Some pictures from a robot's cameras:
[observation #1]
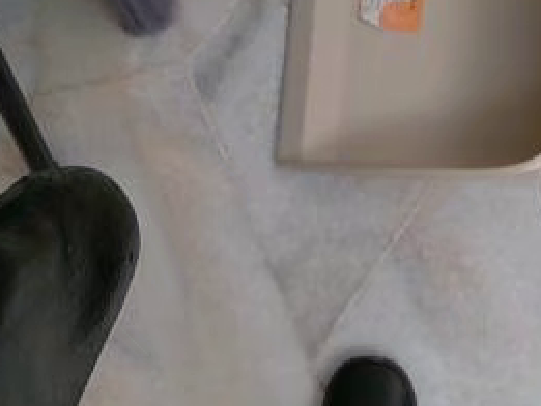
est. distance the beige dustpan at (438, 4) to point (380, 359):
27.5 cm.
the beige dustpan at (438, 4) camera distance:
64.0 cm.
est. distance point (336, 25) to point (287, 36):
4.1 cm.
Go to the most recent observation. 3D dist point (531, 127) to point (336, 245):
17.0 cm.
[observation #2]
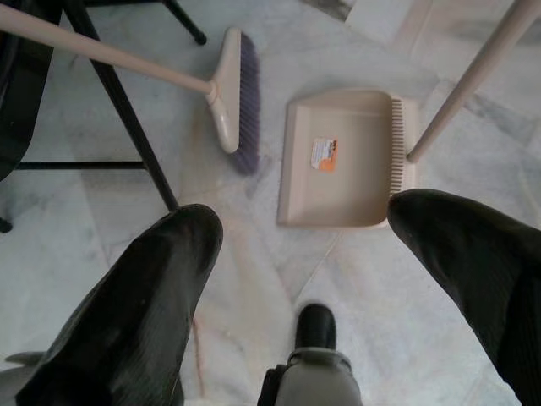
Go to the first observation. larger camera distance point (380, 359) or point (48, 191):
Point (380, 359).
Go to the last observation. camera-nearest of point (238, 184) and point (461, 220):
Point (461, 220).
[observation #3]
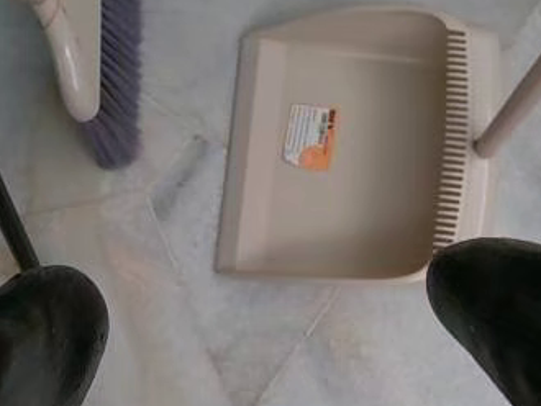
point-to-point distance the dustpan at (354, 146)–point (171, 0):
25.1 cm.
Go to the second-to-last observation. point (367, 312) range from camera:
62.3 cm.
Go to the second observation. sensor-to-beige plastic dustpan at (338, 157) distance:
65.9 cm.
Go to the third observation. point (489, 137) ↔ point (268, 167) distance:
21.1 cm.
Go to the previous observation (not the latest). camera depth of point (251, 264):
66.4 cm.
